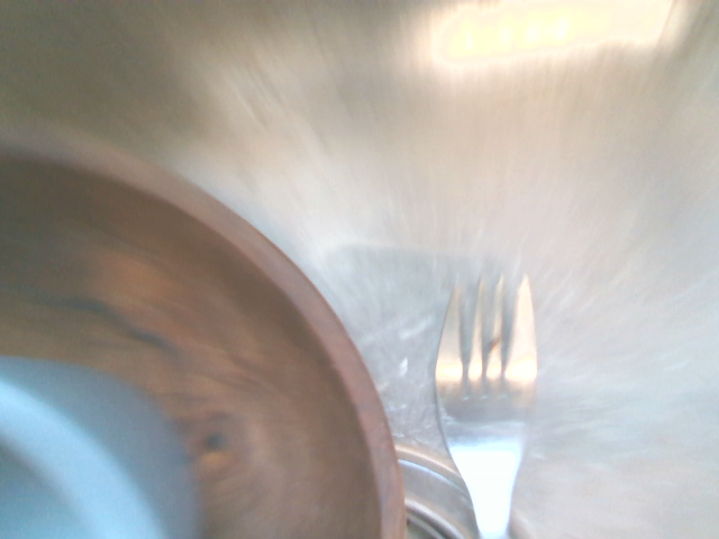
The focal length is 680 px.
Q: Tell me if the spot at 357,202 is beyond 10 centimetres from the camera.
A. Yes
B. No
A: A
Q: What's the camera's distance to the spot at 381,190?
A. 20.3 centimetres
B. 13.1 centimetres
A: A
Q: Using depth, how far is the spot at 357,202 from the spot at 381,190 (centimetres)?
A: 0.8 centimetres.
